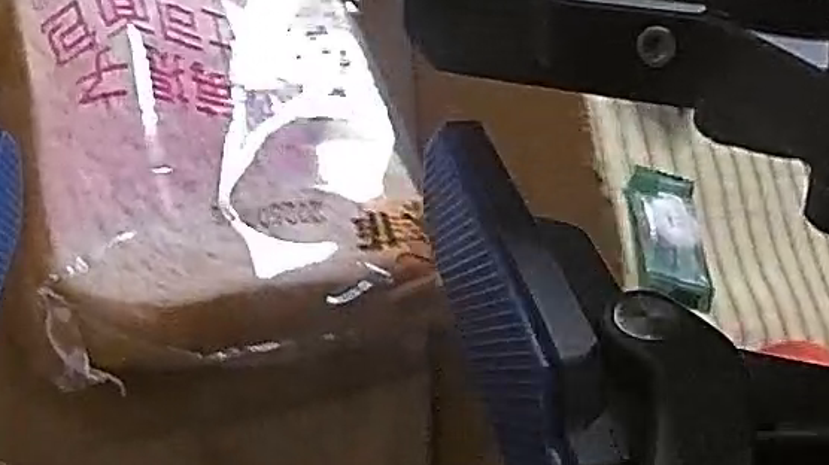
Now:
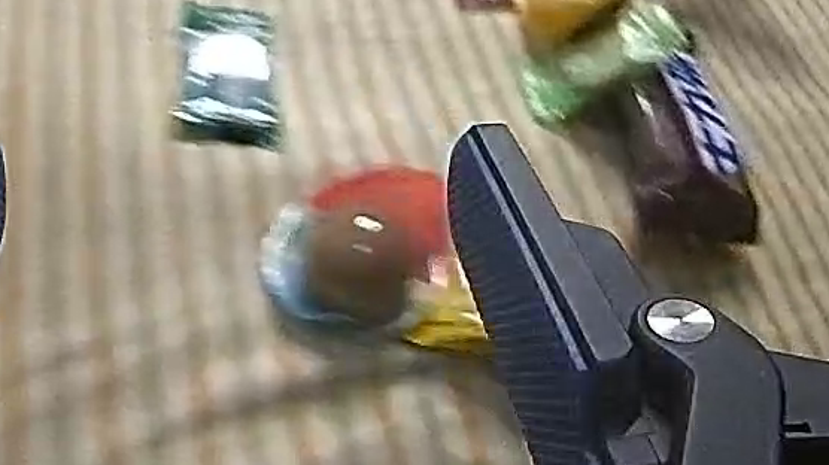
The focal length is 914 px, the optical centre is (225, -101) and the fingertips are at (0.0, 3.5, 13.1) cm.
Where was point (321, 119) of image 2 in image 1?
[734, 287]
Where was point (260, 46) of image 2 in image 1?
[687, 212]
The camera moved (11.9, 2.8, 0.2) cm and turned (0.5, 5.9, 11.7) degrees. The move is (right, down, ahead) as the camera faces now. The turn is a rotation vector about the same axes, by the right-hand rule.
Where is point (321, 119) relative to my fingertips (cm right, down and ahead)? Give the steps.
Same point in image 1: (734, 287)
Lens distortion: too large to triangulate
Estimated depth ≈ 22.9 cm
Right of the camera ≈ 2.5 cm
Down from the camera ≈ 5.7 cm
Offset = (right, down, depth) - fingertips = (2.5, 5.7, 22.9) - (0.0, 3.5, 13.1) = (2.5, 2.2, 9.8) cm
Would closing now pinch that exact spot? no
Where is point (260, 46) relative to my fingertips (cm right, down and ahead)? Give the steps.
Same point in image 1: (687, 212)
Lens distortion: too large to triangulate
Estimated depth ≈ 24.5 cm
Right of the camera = (x - centre x) · depth / focal length = (260 - 225) · 24.5 / 914 = 0.9 cm
Down from the camera = (y - centre y) · depth / focal length = (46 - (-101)) · 24.5 / 914 = 3.9 cm
Offset = (right, down, depth) - fingertips = (0.9, 3.9, 24.5) - (0.0, 3.5, 13.1) = (0.9, 0.4, 11.4) cm
Would closing now pinch that exact spot? no
